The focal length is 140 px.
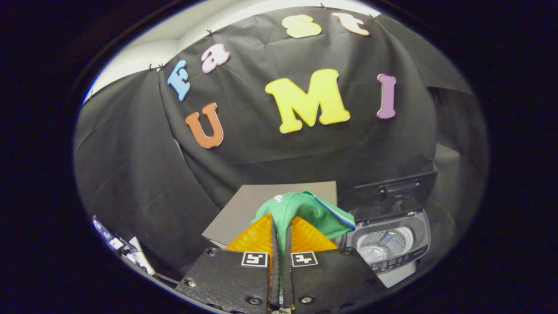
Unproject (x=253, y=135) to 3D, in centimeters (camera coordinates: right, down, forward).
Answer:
(-16.0, -14.5, 75.1)

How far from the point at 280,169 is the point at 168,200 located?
2.630 feet

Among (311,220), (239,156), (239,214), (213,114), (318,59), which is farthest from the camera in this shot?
(239,156)

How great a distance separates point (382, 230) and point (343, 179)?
49.5cm

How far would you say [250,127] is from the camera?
726 millimetres

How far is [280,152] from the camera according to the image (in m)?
0.787

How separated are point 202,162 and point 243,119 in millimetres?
488

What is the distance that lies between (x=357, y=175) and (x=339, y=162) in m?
0.185

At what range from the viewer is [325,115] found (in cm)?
62.5

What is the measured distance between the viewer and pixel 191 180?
869 mm

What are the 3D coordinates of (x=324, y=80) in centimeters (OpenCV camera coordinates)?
(19.1, -41.1, 52.9)

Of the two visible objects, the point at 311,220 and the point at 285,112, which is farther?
the point at 285,112

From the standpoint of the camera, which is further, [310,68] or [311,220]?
[310,68]

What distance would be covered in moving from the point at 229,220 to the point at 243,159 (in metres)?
0.524

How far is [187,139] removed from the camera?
0.835m

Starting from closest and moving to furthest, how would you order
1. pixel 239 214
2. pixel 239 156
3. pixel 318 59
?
pixel 239 214 → pixel 318 59 → pixel 239 156

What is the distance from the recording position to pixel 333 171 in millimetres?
814

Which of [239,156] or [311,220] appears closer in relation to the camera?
[311,220]

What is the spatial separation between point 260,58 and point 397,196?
0.915 metres

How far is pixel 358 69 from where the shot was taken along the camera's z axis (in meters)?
0.465

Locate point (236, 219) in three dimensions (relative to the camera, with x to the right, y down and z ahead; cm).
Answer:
(-14.2, 21.4, 37.7)

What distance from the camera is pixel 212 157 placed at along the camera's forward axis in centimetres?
88.0

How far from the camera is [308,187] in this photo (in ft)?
1.530
